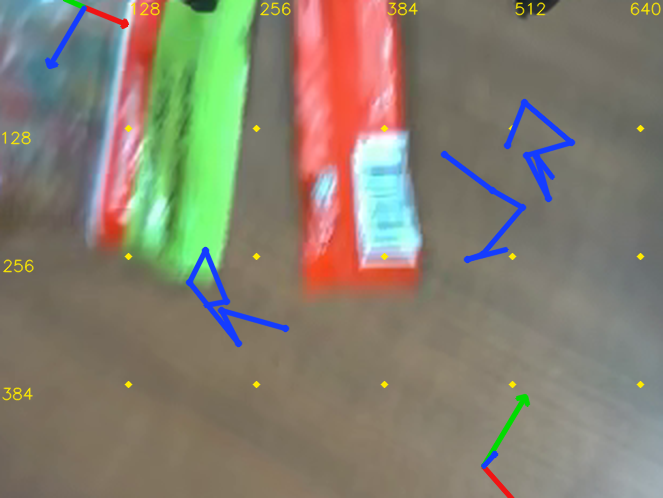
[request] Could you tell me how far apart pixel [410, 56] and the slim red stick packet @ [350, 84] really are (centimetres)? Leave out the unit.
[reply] 1.9
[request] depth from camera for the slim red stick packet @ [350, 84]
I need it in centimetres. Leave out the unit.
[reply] 20.2
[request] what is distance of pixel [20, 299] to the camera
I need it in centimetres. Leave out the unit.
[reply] 22.2
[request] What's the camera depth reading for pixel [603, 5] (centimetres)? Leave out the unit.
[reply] 19.0
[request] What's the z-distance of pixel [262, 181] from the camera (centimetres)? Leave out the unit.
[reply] 20.8
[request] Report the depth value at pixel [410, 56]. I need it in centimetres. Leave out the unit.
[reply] 20.0
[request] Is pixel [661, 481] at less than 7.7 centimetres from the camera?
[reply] nope
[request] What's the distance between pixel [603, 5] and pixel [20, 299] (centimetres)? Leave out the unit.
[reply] 19.5
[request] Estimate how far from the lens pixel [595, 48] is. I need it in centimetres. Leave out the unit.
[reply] 19.0
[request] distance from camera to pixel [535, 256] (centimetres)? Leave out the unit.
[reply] 19.4
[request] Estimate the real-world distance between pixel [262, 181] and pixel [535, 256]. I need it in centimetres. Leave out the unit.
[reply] 8.2
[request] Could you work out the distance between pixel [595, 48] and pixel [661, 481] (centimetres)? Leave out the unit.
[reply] 12.2
